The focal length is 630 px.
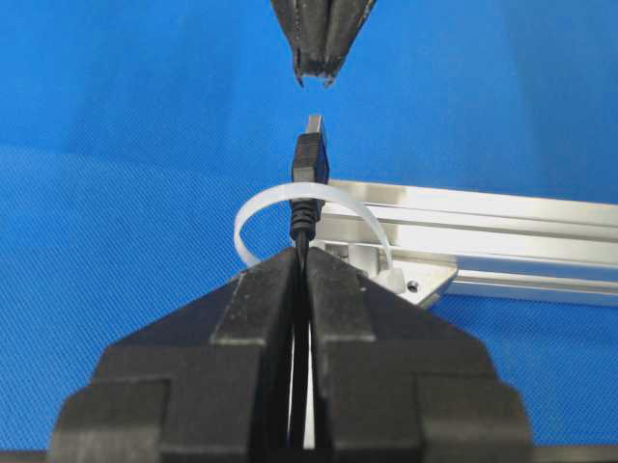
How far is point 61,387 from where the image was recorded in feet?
0.676

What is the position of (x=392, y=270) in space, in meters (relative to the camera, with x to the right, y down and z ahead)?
(0.028, 0.009, 0.198)

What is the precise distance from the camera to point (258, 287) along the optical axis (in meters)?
0.117

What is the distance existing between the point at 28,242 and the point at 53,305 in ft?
0.102

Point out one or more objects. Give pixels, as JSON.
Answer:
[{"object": "wire", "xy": [300, 226]}]

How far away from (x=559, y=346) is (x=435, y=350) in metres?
0.166

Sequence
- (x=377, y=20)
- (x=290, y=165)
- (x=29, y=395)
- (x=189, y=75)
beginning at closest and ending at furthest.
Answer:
(x=29, y=395)
(x=290, y=165)
(x=189, y=75)
(x=377, y=20)

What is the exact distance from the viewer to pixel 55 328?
0.218 m

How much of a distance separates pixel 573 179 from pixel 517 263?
0.280 feet

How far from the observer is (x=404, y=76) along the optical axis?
1.032 feet

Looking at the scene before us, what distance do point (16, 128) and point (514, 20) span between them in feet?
0.873

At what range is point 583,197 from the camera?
0.275 m

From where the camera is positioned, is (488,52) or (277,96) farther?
(488,52)

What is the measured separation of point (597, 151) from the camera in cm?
29.3

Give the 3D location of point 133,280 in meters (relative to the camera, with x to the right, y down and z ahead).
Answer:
(-0.063, 0.015, 0.232)

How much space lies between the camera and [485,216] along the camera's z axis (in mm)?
227

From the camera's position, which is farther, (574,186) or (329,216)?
(574,186)

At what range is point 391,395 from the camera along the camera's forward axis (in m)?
0.076
